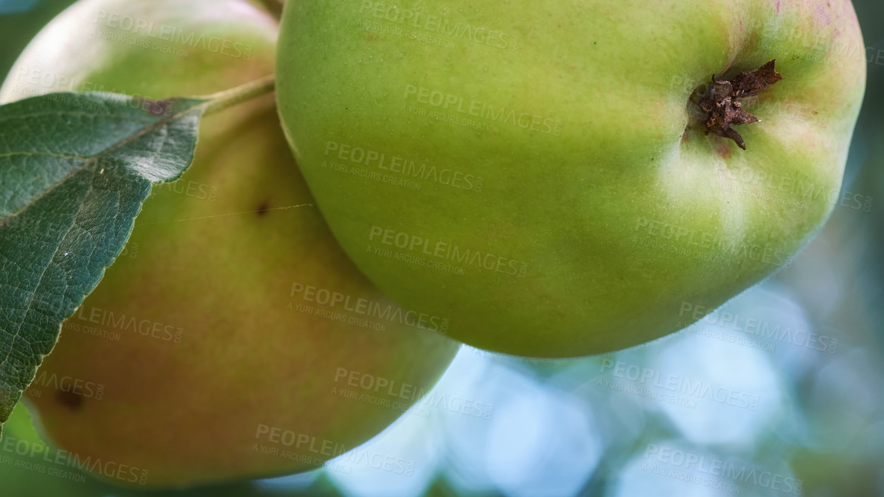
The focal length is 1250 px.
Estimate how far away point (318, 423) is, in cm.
17.7
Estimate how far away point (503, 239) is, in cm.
13.7
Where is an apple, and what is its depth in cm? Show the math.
Pixel: (565, 80)
Edges: (281, 32), (848, 128)
Apparent size = √((848 − 281)² + (128 − 32)²) = 575 px
Physical size ≈ 6.3 cm
Depth = focal length × physical size ÷ apparent size = 1250 × 6.3 ÷ 575 = 13.7 cm
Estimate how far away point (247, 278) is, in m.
0.163
